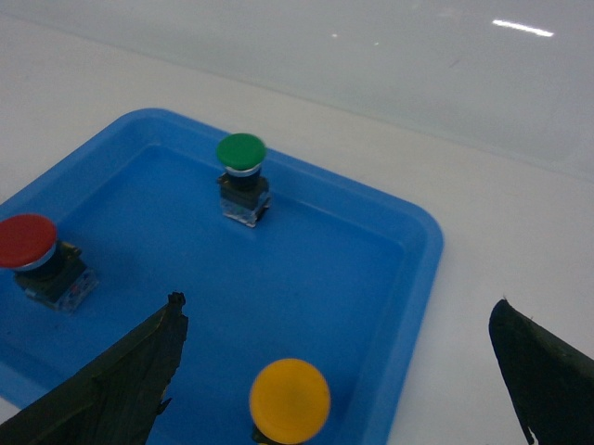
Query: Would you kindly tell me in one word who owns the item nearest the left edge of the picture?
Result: Unknown
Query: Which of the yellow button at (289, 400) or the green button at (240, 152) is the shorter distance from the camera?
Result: The yellow button.
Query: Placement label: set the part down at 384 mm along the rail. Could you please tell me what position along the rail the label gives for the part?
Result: The label gives a position of 384 mm.
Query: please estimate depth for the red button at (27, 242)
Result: Around 22 centimeters.
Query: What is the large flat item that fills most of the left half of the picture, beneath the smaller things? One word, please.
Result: Tray
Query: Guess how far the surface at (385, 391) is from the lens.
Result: Around 23 centimeters.
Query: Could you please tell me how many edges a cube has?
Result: Twelve edges
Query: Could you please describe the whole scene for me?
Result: A blue tray sits on a pale surface and holds three small items with round red, green and yellow-orange tops. Two dark gripper fingers reach in from the bottom of the picture.
